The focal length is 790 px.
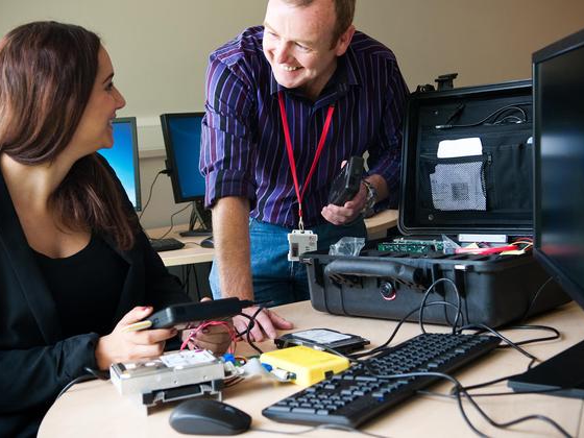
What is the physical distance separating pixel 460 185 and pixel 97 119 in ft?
2.94

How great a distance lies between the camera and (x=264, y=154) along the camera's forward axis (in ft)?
6.63

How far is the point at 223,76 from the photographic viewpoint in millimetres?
1932

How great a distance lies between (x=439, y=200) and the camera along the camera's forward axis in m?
2.00

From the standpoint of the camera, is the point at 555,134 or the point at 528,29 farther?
the point at 528,29

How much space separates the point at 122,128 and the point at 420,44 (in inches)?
88.5

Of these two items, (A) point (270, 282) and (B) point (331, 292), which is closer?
(B) point (331, 292)

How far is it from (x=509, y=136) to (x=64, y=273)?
1.09 meters

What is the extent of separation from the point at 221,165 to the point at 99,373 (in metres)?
0.69

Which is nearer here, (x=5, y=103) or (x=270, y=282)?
(x=5, y=103)

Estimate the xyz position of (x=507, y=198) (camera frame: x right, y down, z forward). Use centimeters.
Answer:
(52, -5, 192)

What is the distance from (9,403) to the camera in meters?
1.39

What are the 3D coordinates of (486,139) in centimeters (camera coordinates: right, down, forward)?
(48, -20, 196)

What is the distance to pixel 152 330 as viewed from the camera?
4.36 feet

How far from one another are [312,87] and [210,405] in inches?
45.0

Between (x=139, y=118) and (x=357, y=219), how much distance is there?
1.72 m

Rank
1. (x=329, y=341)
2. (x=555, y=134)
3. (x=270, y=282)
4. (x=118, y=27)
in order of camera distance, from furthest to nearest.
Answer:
1. (x=118, y=27)
2. (x=270, y=282)
3. (x=329, y=341)
4. (x=555, y=134)

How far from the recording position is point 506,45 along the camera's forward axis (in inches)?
207

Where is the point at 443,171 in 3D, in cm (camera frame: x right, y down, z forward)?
(38, -12, 198)

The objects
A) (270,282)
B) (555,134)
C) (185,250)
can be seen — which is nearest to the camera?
(555,134)

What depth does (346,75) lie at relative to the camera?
207 centimetres

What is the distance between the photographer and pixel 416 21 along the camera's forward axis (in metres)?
4.68

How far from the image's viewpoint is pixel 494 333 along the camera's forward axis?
1.42 metres
